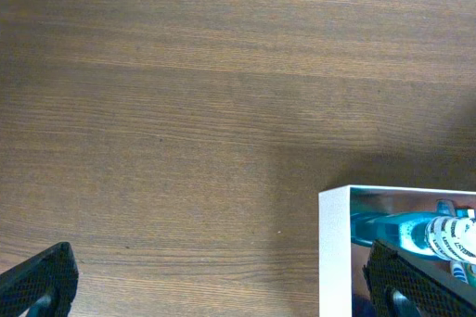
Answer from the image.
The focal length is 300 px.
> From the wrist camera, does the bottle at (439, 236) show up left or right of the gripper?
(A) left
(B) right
B
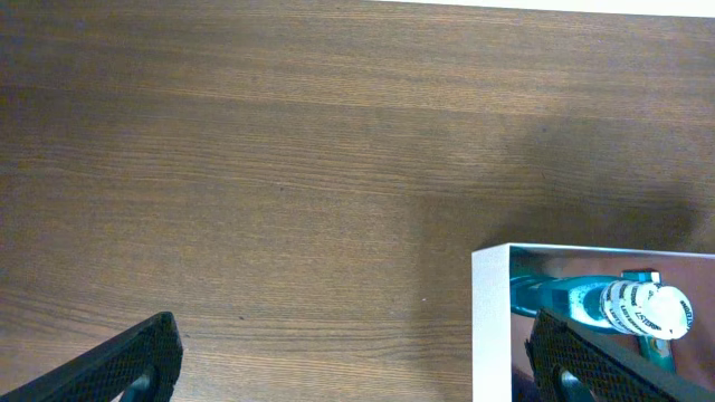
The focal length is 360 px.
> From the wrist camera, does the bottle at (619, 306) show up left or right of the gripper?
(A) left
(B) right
B
